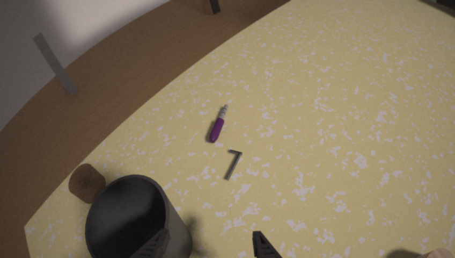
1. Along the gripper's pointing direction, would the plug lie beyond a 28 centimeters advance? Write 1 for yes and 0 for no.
0
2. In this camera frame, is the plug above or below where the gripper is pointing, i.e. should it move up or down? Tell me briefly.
Up.
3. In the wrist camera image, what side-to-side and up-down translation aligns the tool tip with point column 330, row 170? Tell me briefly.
Go 12.0 centimeters right and 0.2 centimeters up.
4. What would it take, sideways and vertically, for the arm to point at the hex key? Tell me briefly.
The offset is 1.7 centimeters right and 0.1 centimeters up.
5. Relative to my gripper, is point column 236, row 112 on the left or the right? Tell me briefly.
Right, that's it.
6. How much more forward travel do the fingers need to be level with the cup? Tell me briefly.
5.7 centimeters or so.
